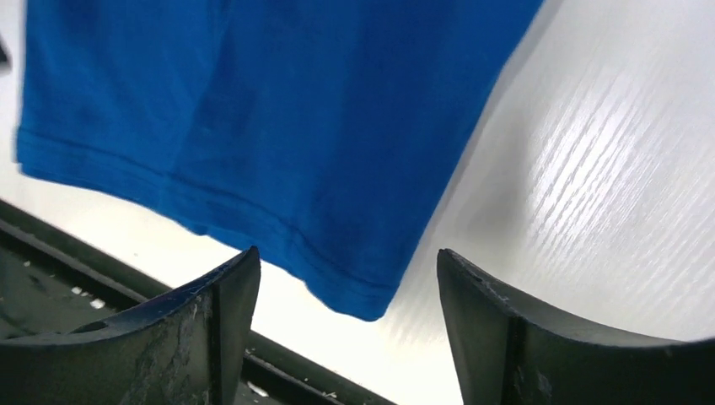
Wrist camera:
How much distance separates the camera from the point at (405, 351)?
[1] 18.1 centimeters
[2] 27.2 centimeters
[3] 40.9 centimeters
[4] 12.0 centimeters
1
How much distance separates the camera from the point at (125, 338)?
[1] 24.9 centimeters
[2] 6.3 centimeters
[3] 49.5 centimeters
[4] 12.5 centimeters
2
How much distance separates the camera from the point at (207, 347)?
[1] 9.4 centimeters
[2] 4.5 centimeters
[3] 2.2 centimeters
1
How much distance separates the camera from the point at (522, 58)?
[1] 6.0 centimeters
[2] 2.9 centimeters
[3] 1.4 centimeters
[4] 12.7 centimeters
4
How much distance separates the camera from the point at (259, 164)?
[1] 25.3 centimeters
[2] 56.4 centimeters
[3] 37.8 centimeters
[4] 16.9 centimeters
4
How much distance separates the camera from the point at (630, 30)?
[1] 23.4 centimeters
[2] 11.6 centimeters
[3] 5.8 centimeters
2
